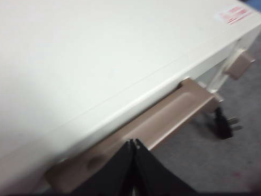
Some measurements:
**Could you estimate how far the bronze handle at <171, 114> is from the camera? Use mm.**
181 mm

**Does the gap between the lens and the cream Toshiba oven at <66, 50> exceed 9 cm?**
yes

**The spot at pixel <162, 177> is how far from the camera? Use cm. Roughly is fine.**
9 cm

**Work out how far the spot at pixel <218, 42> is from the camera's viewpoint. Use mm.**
227 mm

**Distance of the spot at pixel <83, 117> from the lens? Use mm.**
149 mm

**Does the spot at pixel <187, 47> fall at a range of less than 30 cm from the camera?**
yes

